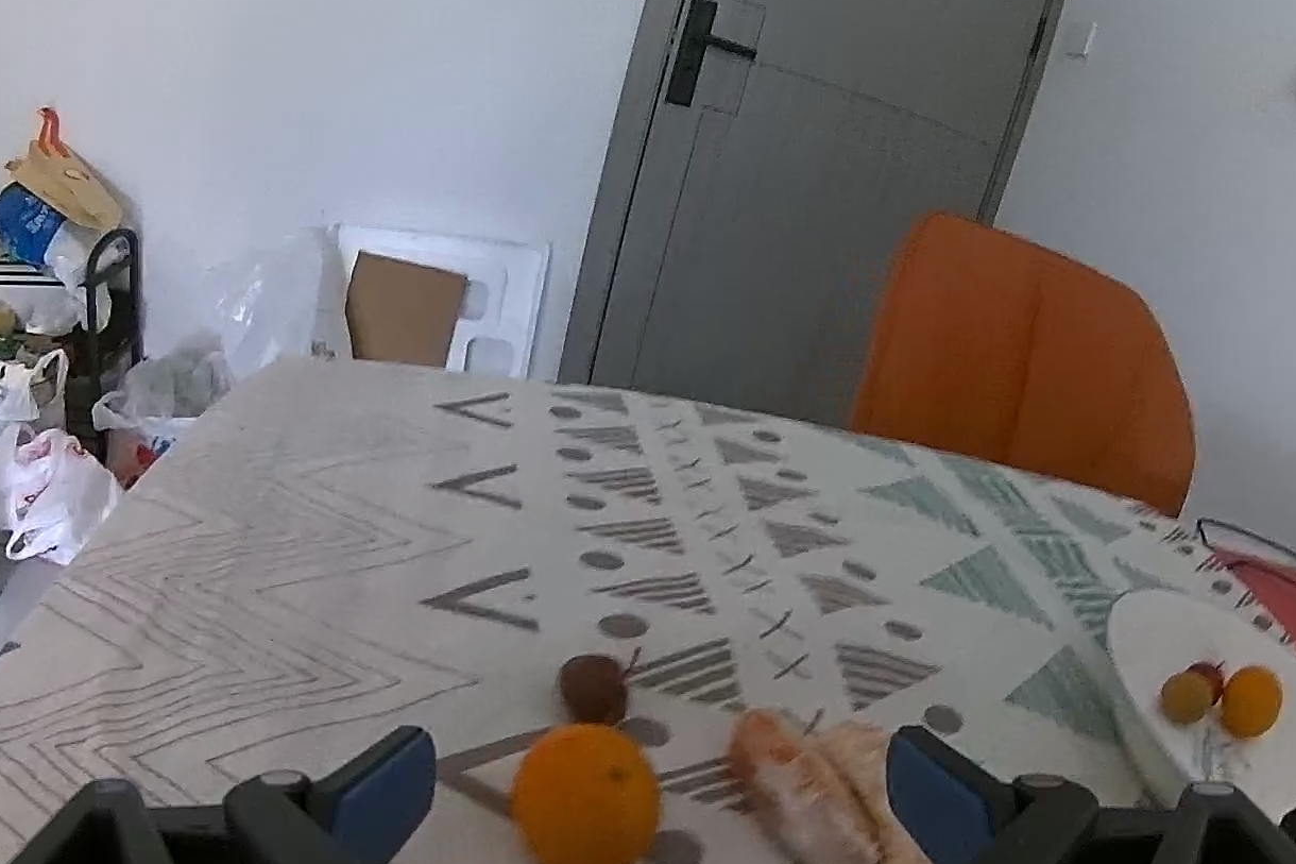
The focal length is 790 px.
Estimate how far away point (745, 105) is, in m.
1.43
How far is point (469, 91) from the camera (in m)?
1.35
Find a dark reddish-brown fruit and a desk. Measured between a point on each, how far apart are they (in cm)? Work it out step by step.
Dark reddish-brown fruit: pixel (592, 683), depth: about 25.0 cm
Desk: pixel (269, 563), depth: about 28.0 cm
Offset in the image plane: about 13.5 cm
Depth offset = 28.0 - 25.0 = 3.0 cm
Distance = sqrt(offset in the image plane^2 + depth offset^2) = sqrt(13.5^2 + 3.0^2) = 13.8 cm
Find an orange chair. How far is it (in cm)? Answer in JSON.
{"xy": [1023, 350], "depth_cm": 79.9}
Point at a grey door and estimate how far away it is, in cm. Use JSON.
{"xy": [810, 105], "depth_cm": 144.7}
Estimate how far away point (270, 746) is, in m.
0.21
